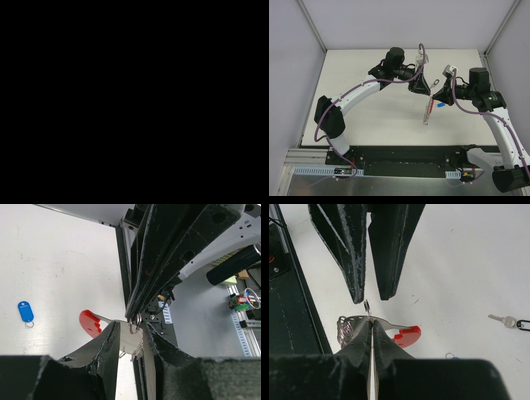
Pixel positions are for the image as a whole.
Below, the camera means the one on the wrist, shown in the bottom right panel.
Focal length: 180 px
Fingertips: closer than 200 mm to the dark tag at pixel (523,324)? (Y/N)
N
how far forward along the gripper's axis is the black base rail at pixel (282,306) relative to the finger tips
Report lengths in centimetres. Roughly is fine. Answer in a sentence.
The forward offset of the black base rail at pixel (282,306) from the gripper's fingertips along the tool axis is 22 cm.
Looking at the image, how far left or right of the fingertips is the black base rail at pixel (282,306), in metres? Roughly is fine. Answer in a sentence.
Laterally, the black base rail at pixel (282,306) lies away from the gripper tips by 0.25 m left.
